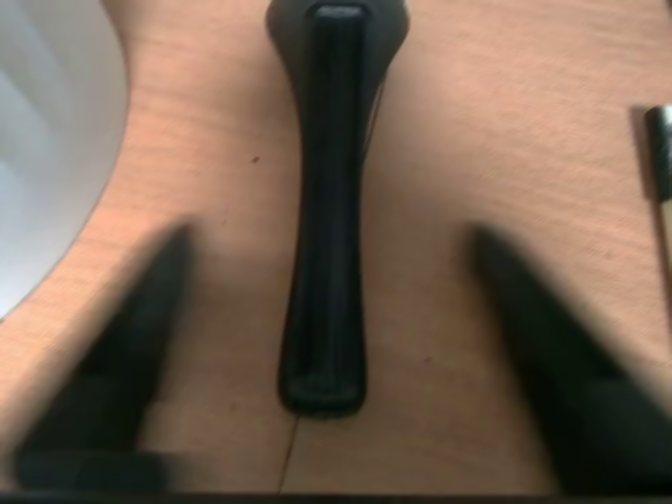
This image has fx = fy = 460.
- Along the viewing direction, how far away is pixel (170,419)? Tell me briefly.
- I'd estimate 11.5 centimetres.
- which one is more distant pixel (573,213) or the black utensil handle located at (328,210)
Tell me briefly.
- Pixel (573,213), I'd say.
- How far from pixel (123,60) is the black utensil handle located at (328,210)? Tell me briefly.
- My estimate is 8.8 centimetres.
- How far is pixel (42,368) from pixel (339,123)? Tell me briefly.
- Close to 10.3 centimetres.
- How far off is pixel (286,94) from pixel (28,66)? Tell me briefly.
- Straight line: 7.7 centimetres.
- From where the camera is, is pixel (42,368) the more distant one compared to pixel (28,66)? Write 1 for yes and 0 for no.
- 1
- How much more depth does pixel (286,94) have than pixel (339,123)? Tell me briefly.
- Estimated 2.4 centimetres.
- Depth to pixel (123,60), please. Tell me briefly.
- Looks like 14.5 centimetres.
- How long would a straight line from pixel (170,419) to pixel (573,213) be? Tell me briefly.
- Straight line: 13.1 centimetres.
